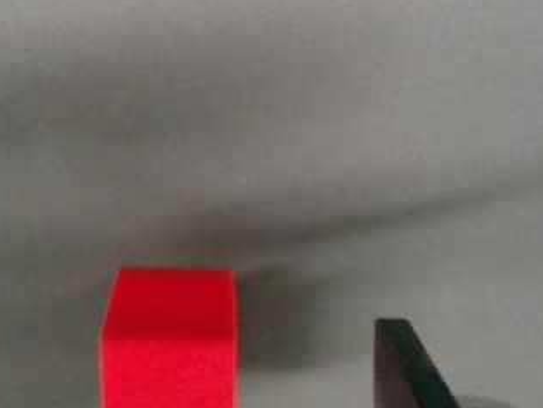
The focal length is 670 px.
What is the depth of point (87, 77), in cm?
18.3
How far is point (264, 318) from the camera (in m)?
0.204
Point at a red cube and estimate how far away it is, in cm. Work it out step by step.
Position in the image: (167, 337)
Endpoints: (101, 357), (235, 357)
Apparent span = 235 - 101 = 134 px
Actual span: about 3.3 cm
Depth = focal length * actual span / apparent span = 670 * 3.3 / 134 = 16.5 cm
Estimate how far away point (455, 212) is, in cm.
19.5
